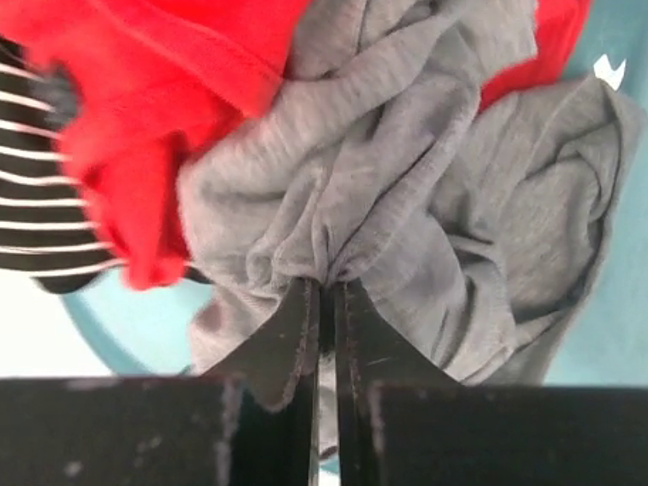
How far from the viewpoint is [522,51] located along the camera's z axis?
0.167 m

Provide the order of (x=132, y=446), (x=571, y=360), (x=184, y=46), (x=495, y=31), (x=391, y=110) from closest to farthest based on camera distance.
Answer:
(x=132, y=446) < (x=184, y=46) < (x=391, y=110) < (x=495, y=31) < (x=571, y=360)

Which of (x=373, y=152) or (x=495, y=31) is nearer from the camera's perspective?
(x=373, y=152)

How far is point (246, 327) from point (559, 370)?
0.528 ft

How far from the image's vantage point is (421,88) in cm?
13.7

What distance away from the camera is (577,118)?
21.1cm

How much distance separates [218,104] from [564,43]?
0.150 m

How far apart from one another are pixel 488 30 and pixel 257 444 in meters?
0.146

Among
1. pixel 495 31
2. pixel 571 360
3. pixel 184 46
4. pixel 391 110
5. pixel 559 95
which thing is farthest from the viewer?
pixel 571 360

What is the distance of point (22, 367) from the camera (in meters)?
0.396

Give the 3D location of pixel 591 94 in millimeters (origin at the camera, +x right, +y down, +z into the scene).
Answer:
(103, -57, 208)

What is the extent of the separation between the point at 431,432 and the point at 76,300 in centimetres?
23.9

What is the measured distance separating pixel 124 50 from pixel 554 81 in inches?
6.48

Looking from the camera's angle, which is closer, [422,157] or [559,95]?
[422,157]

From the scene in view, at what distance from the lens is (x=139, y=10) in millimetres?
110

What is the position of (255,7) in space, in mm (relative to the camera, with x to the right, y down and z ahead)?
(-14, -49, 114)

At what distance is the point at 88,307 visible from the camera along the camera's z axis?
244 mm

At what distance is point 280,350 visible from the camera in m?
0.090

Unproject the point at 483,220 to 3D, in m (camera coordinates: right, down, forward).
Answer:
(0.061, -0.008, 0.210)

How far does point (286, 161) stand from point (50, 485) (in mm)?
106

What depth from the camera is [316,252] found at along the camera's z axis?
5.09 inches

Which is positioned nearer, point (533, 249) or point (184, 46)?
point (184, 46)

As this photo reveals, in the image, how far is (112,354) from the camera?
0.805 feet
